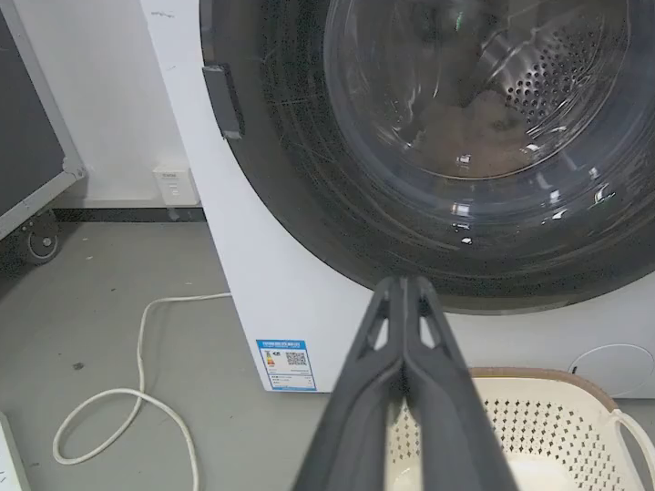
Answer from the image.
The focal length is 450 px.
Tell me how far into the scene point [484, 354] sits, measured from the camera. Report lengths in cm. About 56.8 centimetres.
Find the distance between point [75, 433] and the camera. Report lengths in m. About 0.743 metres.
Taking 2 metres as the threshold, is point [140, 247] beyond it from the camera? No.
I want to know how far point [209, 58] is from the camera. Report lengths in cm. About 39.9 centimetres.
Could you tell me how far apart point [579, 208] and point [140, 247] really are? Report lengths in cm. About 105.6 centimetres.
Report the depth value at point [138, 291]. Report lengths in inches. About 40.6 inches.
